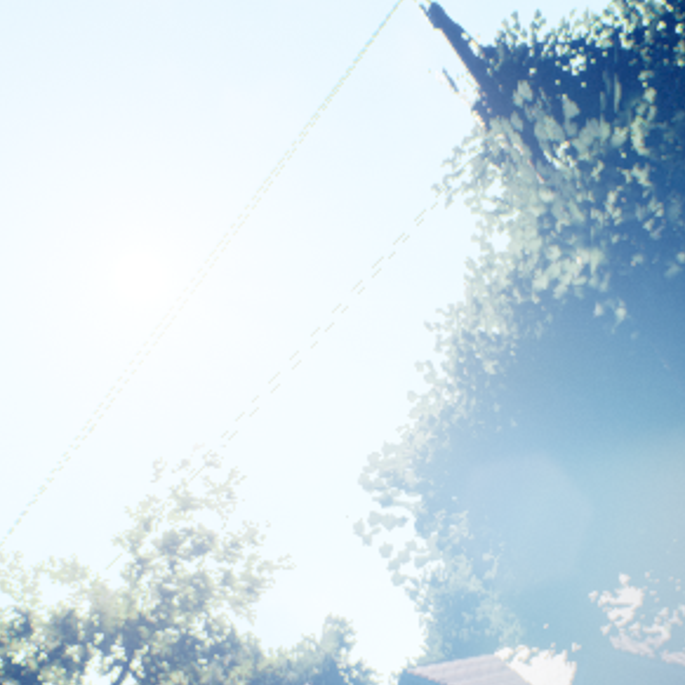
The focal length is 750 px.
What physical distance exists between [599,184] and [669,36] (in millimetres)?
7016

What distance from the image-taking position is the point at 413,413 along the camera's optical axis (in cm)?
1140

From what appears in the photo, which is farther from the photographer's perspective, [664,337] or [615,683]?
[615,683]

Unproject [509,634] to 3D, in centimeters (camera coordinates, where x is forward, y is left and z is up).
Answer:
(1603, -383, -668)

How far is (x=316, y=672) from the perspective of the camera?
6721 cm

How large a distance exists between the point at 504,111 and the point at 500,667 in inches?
869

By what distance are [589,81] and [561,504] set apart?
621 centimetres

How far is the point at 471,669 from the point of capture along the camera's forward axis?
2526 cm

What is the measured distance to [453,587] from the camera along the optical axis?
6975cm

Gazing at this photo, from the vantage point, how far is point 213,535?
90.1 ft

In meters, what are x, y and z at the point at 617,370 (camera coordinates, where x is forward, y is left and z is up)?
(10.72, -4.07, -0.44)

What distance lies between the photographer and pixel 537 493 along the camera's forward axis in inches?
417

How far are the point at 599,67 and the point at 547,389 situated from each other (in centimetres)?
479

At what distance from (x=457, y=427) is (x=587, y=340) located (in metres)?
2.33

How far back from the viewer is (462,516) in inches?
511

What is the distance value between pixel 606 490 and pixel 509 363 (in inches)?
115

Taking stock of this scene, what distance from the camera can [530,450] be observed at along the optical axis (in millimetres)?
10335

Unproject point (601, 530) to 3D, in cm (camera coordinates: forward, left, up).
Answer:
(1045, -384, -279)

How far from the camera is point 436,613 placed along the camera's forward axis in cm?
6669
